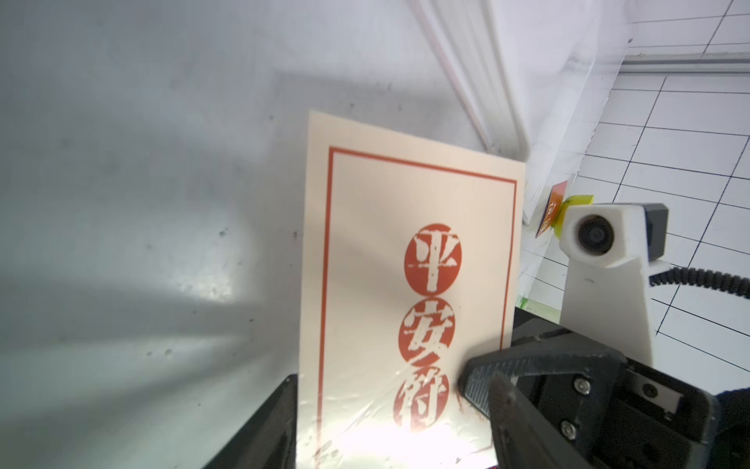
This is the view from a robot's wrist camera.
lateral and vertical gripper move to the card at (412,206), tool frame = 0.01 m to the right, 0.05 m up
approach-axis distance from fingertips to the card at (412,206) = 0.03 m
